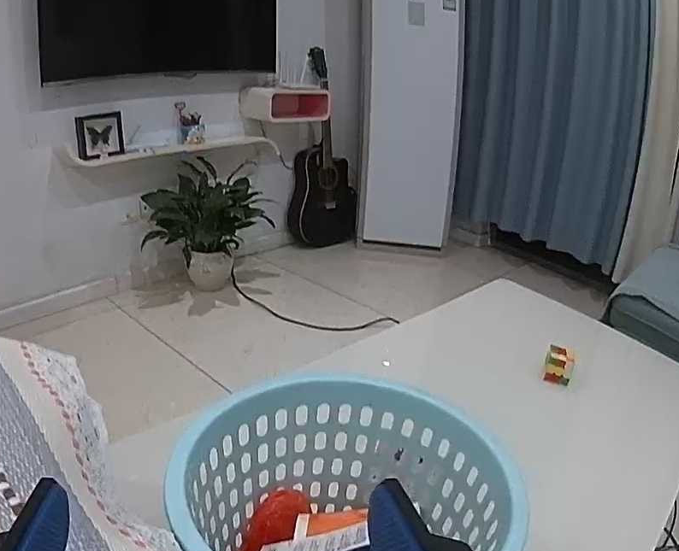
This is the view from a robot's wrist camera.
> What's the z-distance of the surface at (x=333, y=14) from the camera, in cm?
253.0 centimetres
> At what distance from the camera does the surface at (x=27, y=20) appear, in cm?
147.9 centimetres
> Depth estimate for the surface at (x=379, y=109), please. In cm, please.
254.1 centimetres
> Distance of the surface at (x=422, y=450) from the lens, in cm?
46.5 centimetres
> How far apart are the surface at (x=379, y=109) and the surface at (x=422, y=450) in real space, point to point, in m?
2.301 metres
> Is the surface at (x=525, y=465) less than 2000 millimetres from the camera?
yes
